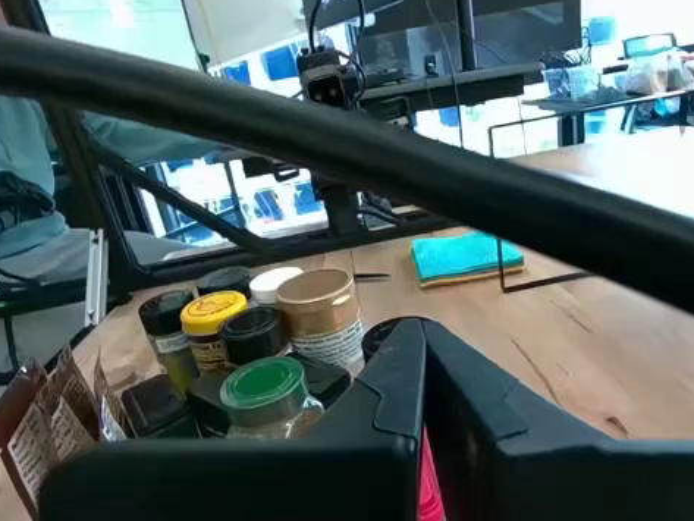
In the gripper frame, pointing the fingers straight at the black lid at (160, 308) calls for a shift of 18 centimeters left and 11 centimeters down.
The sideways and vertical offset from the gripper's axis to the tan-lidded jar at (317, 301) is 5 centimeters left and 9 centimeters down.
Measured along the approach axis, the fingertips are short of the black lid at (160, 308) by 24 centimeters.
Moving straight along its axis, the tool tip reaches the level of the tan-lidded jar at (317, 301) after 21 centimeters.
